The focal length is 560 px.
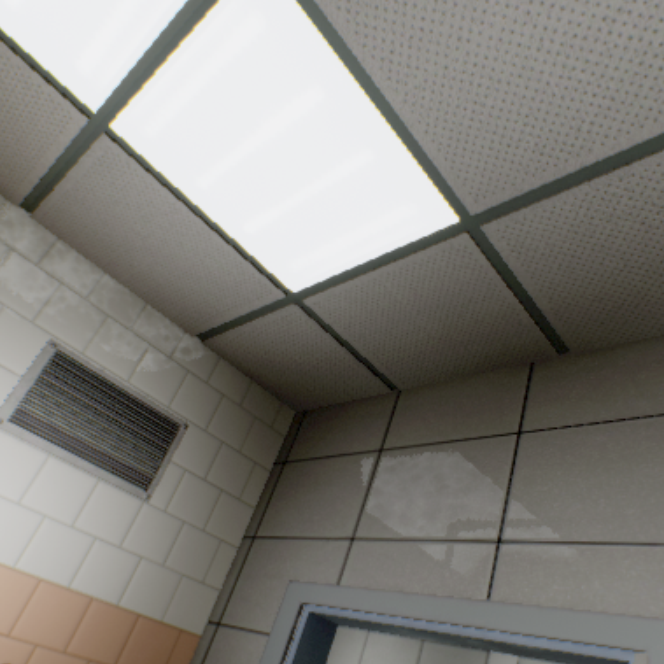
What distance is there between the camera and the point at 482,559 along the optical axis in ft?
6.58

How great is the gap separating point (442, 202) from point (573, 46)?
0.63 m

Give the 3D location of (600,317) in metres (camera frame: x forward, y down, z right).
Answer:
(2.14, -0.05, 1.06)

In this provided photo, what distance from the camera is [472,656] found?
499 centimetres

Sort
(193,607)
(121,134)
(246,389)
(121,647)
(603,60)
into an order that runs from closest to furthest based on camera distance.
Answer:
(603,60) < (121,134) < (121,647) < (193,607) < (246,389)

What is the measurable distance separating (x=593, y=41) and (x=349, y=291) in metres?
1.36

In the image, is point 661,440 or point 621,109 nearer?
point 621,109

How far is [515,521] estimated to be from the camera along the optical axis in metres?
2.01

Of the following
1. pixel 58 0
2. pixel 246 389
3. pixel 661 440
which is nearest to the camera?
pixel 661 440

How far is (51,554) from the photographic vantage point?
2.60 m

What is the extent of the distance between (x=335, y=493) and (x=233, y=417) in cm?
85

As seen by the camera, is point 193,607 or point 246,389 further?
point 246,389

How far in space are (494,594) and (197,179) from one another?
6.37 feet

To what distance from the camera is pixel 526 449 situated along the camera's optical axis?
2.20 m

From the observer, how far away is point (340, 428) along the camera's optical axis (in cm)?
324

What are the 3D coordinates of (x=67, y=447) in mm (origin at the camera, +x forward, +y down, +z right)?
(2761, 566, -1236)

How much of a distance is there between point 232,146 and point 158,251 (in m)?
0.85

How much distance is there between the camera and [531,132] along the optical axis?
1693mm

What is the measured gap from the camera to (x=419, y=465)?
2582mm

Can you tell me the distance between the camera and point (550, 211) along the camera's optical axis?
186cm

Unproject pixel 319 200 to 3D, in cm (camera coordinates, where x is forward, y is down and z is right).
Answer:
(221, -48, -3)

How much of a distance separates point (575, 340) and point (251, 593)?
206cm

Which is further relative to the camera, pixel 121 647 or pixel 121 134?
pixel 121 647
